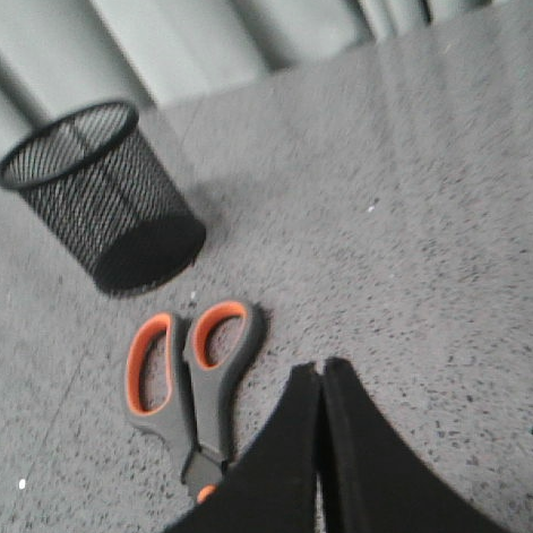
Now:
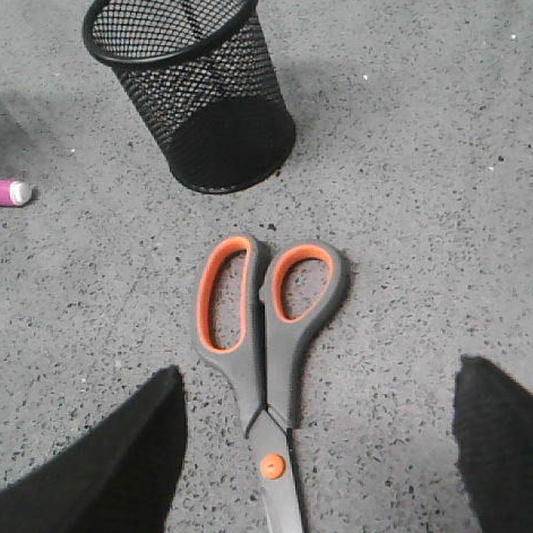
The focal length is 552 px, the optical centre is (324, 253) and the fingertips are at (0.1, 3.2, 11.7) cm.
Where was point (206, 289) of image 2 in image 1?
[134, 367]
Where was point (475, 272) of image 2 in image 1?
[372, 286]
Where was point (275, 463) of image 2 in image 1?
[207, 491]
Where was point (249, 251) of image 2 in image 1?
[169, 324]
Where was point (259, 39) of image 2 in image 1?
[146, 148]
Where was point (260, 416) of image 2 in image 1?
[193, 459]
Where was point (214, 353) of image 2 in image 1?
[144, 417]
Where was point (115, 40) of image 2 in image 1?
[24, 174]
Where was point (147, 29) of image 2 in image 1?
[51, 162]
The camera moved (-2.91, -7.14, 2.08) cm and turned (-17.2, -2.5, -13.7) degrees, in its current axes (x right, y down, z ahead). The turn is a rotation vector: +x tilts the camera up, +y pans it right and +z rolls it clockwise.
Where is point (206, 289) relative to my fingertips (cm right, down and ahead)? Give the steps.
In image 1: (134, 367)
Lens distortion: small
Without the rotation = (134, 367) rotated by (17.2, 2.5, 13.7) degrees = (160, 156)
Parallax in y = 156 − 289 = -133 px
Pixels from centre = 156 − 253 = -97 px
Depth = (focal length × move down − pixels from centre × move ahead) / parallax = (552 × (-7.14) − (-97) × 2.08) / (-133) = (-3941.28 − (-201.76)) / (-133) = -3739.52 / (-133) = 28.1 cm
Right of the camera = (x − centre x) × depth / focal length = (206 − 324) × 28.1 / 552 = -6.0 cm
Down from the camera = (y − centre y) × depth / focal length = (289 − 253) × 28.1 / 552 = 1.8 cm
Offset = (right, down, depth) − fingertips = (-6.0, 1.8, 28.1) − (0.1, 3.2, 11.7) = (-6.1, -1.4, 16.4) cm
Would closing now pinch that exact spot? no
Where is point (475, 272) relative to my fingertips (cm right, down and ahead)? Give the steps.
In image 1: (372, 286)
Lens distortion: small
Without the rotation = (372, 286) rotated by (17.2, 2.5, 13.7) degrees = (409, 133)
Parallax in y = 133 − 272 = -139 px
Pixels from centre = 133 − 253 = -120 px
Depth = (focal length × move down − pixels from centre × move ahead) / parallax = (552 × (-7.14) − (-120) × 2.08) / (-139) = (-3941.28 − (-249.6)) / (-139) = -3691.68 / (-139) = 26.6 cm
Right of the camera = (x − centre x) × depth / focal length = (475 − 324) × 26.6 / 552 = 7.3 cm
Down from the camera = (y − centre y) × depth / focal length = (272 − 253) × 26.6 / 552 = 0.9 cm
Offset = (right, down, depth) − fingertips = (7.3, 0.9, 26.6) − (0.1, 3.2, 11.7) = (7.2, -2.3, 14.9) cm
Would closing now pinch that exact spot? no
